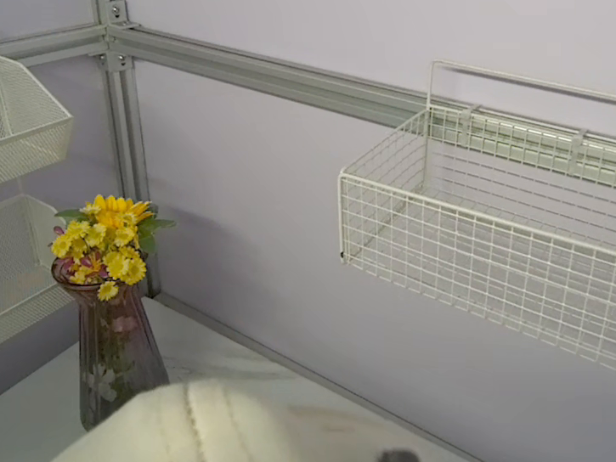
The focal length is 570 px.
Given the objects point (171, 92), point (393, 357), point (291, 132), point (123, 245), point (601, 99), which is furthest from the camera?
point (171, 92)

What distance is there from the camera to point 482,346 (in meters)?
0.638

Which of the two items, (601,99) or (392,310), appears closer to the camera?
(601,99)

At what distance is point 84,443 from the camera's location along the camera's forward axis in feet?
0.352

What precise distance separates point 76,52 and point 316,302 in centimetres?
44.0

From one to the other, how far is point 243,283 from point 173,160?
0.194m

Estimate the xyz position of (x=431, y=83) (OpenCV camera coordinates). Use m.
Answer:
(0.120, -0.134, 0.529)

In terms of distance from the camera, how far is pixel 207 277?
910 mm

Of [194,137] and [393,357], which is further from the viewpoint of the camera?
[194,137]

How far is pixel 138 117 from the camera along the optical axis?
85.5cm

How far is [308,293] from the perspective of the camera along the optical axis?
78.0 centimetres

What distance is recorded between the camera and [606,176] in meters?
0.455

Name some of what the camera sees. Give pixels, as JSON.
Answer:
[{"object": "wire basket", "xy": [531, 270]}]

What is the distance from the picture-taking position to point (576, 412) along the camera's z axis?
0.597 m

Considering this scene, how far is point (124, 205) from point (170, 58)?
7.67 inches

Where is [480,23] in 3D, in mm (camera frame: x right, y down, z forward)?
(155, -174, 479)

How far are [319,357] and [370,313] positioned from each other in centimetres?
13.2

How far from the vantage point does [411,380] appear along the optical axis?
729 mm
